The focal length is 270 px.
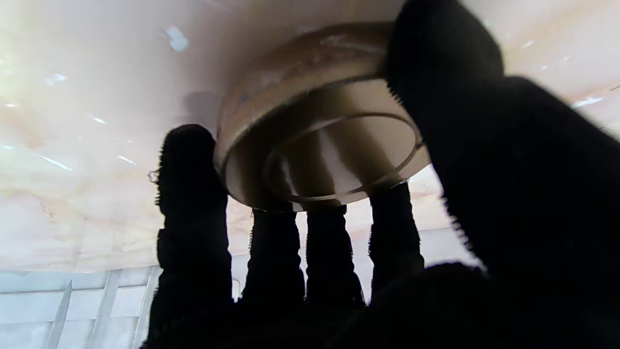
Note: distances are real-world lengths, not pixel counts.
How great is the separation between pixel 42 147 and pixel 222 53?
0.093 m

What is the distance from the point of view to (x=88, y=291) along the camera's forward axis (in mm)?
428

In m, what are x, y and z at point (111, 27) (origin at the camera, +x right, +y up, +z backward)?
(-0.052, 0.037, -0.067)

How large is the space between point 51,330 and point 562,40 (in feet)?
2.148

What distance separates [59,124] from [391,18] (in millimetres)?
120

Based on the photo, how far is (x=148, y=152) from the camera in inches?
4.77

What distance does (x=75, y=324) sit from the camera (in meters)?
0.407

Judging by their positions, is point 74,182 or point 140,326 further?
point 140,326

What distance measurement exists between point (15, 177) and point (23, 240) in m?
0.147

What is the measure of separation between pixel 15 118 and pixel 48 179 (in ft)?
0.180

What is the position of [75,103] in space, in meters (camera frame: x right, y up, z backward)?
(-0.081, 0.023, -0.088)

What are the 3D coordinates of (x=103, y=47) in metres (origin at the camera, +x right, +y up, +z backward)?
(-0.058, 0.034, -0.071)

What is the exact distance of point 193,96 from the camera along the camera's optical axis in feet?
0.303

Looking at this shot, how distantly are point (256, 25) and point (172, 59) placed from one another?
2.8 cm

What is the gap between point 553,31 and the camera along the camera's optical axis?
0.084 meters

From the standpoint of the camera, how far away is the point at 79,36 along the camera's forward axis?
68 mm

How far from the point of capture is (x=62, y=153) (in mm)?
113

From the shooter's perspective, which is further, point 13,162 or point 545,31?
point 13,162

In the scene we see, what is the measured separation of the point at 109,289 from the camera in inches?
16.89

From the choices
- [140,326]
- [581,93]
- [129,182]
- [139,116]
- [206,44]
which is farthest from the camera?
[140,326]

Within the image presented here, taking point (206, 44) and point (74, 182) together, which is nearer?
point (206, 44)

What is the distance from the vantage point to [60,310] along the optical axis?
0.416 m

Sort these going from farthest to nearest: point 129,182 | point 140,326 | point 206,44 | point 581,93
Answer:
point 140,326, point 129,182, point 581,93, point 206,44
